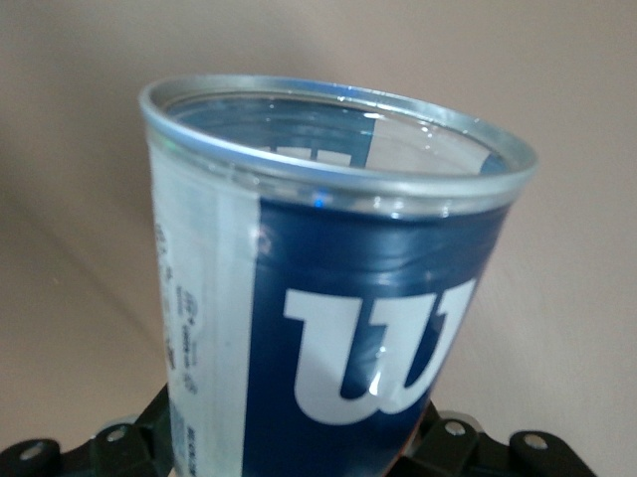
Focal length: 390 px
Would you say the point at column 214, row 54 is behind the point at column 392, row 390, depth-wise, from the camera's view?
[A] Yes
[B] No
A
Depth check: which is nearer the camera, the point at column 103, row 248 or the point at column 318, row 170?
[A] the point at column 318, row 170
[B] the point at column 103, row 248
A
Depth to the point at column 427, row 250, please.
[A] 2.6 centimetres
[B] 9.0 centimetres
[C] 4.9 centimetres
B
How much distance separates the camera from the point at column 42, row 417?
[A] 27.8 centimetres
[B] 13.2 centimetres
A
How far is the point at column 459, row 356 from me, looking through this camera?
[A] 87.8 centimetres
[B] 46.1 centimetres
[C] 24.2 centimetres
C
